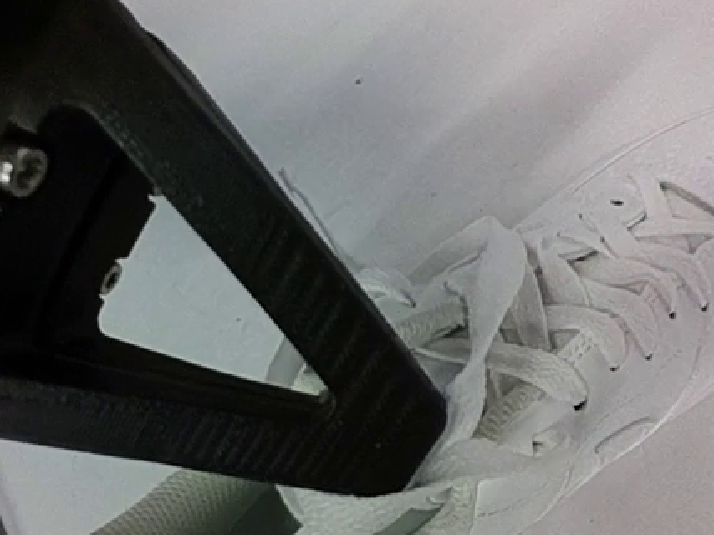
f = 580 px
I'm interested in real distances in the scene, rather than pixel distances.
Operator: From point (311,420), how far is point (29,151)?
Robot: About 4.8 centimeters
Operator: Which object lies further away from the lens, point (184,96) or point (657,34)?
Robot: Point (657,34)
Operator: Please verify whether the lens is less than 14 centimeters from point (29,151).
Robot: Yes
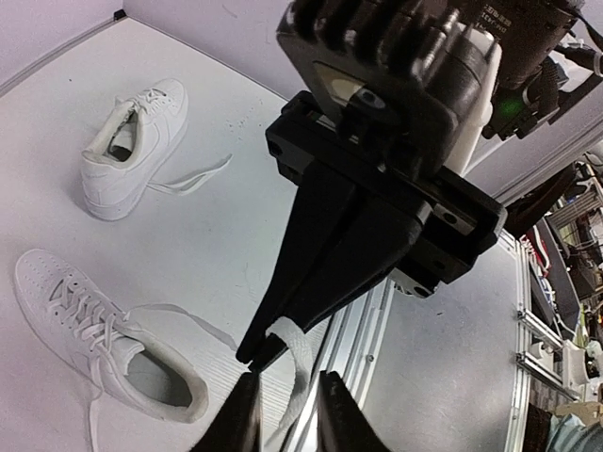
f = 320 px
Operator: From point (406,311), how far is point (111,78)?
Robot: About 69.3 centimeters
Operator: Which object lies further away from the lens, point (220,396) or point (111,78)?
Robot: Point (111,78)
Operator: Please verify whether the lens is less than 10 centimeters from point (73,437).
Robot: No
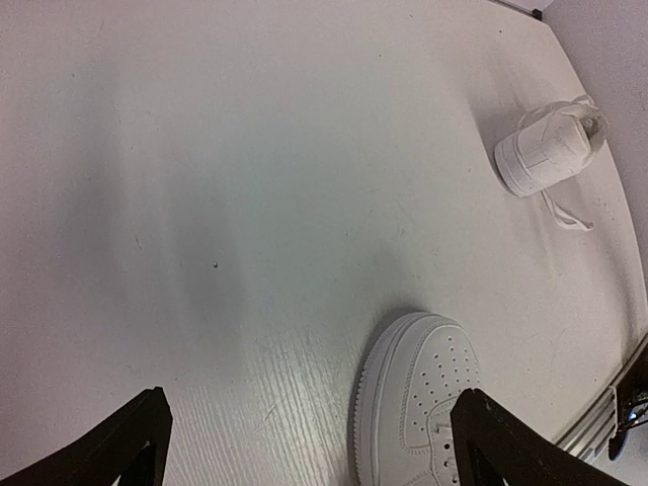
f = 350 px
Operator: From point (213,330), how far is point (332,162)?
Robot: About 17.0 centimeters
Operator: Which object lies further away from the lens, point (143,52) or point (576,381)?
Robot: Point (576,381)
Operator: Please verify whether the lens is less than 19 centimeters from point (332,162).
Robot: No
